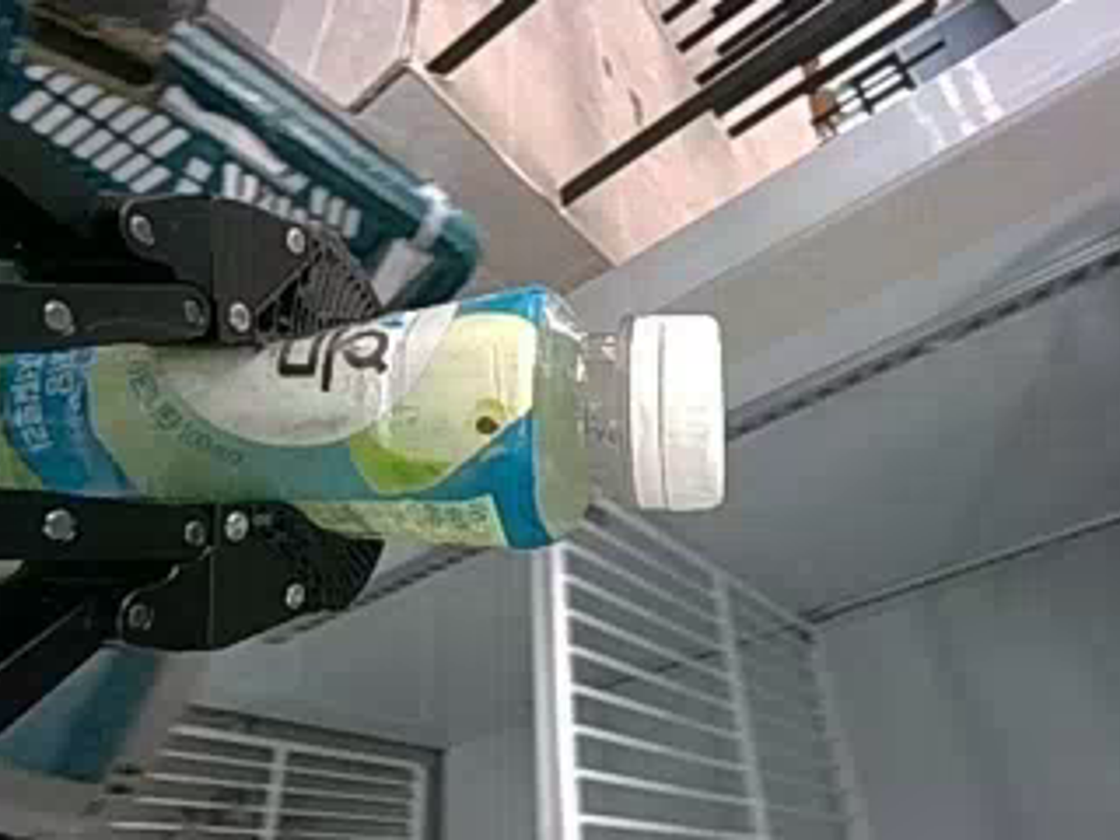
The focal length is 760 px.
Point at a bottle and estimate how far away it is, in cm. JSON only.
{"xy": [439, 425], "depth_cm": 14.3}
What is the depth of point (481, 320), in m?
0.149
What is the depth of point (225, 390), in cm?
15.0
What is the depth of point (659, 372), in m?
0.149
